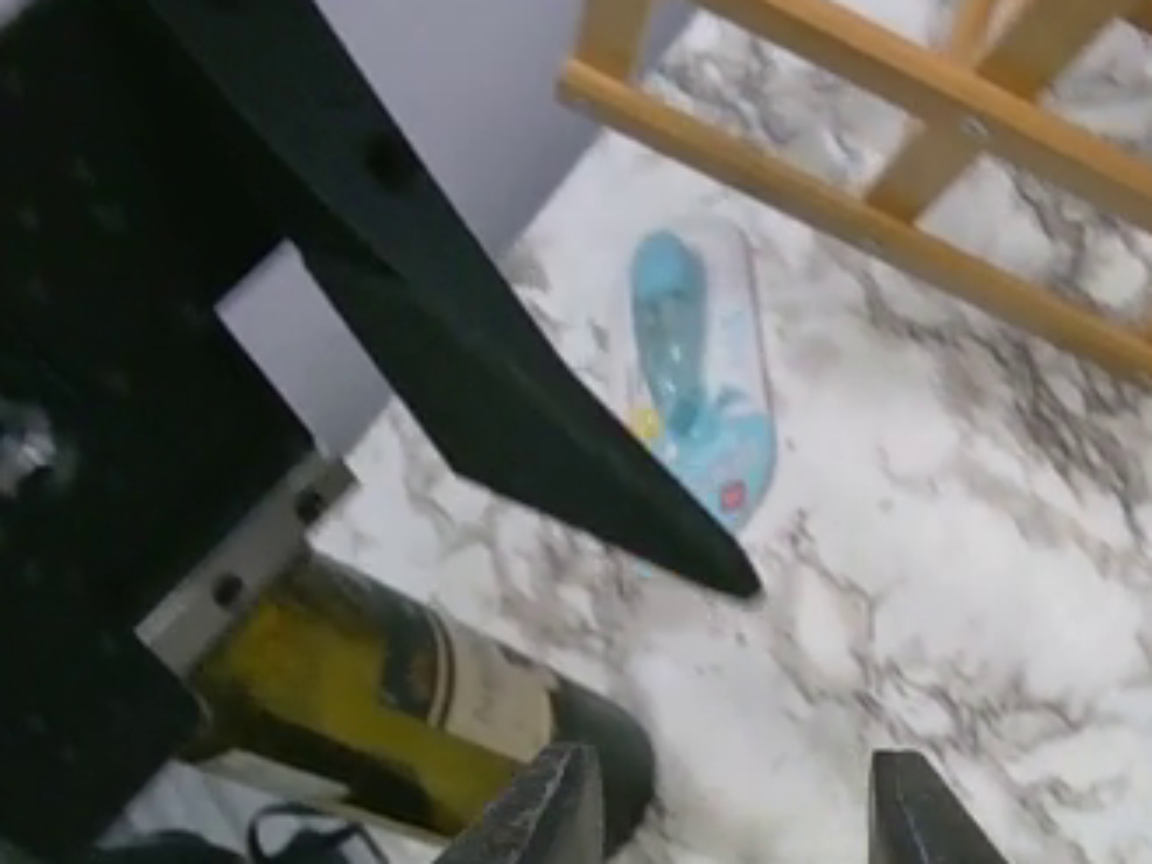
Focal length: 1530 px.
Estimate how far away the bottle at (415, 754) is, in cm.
49.0
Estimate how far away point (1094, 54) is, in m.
0.60
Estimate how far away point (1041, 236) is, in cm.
57.9
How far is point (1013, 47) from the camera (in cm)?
37.4
